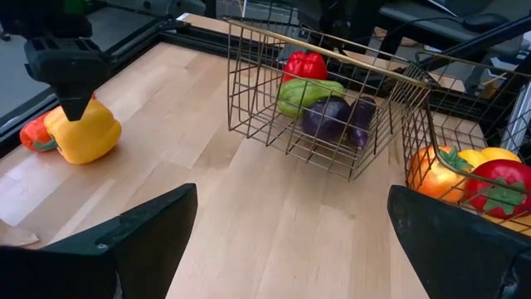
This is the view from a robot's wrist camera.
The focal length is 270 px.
> Would moving the red bell pepper at (x=314, y=71) rightward in the camera view bring it horizontally closer to the glossy yellow bell pepper at (x=85, y=137)?
no
> If the gripper were lined up over the glossy yellow bell pepper at (x=85, y=137) but meant to reach the red bell pepper at (x=314, y=71), which way should it shift in the image, right or left?
right
> In a top-to-bottom list of what's in the photo, would the red bell pepper at (x=314, y=71) be placed after the glossy yellow bell pepper at (x=85, y=137)?
no
